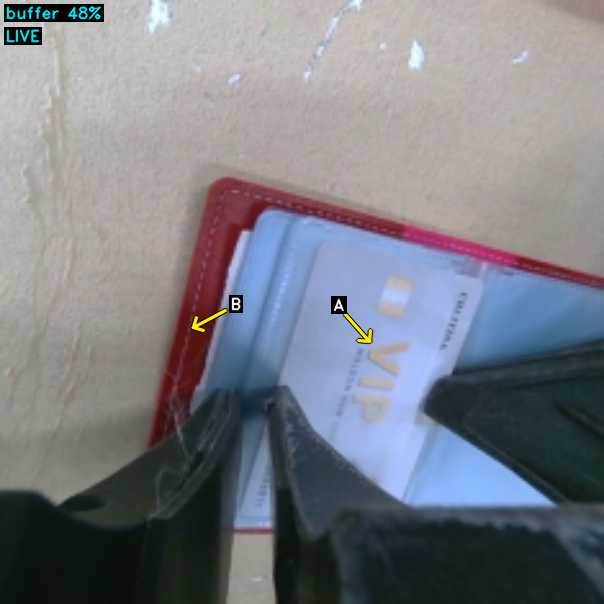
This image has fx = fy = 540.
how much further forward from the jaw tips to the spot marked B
About 14 mm

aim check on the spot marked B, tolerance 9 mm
No

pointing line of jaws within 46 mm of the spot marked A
Yes

